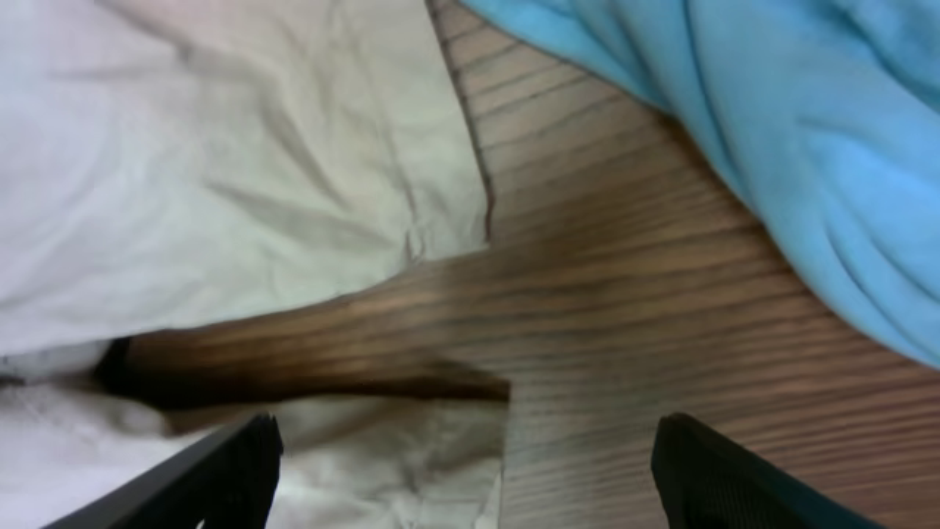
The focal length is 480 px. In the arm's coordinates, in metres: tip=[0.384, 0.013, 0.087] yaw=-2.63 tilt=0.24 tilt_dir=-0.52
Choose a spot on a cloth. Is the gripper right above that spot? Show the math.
Cloth: pixel (795, 80)
Spot straight below the gripper: (496, 298)
Offset right in the image ≈ 0.088 m
Offset up in the image ≈ 0.077 m
Image right, in the arm's axes = (cos(yaw), sin(yaw)) = (cos(-2.63), sin(-2.63)) = (-0.872, -0.490)
Image up, in the arm's axes = (-sin(yaw), cos(yaw)) = (0.490, -0.872)
Move = offset right × image right + offset up × image up = 0.088 × (-0.872, -0.490) + 0.077 × (0.490, -0.872) = (-0.039, -0.110) m
New position = tip + move = (0.384, 0.013) + (-0.039, -0.110) = (0.345, -0.097) m
Length of the move = √((-0.039)² + (-0.110)²) = 0.117 m
Lined up (within 0.02 m)? 0.117 ≥ 0.02, so no
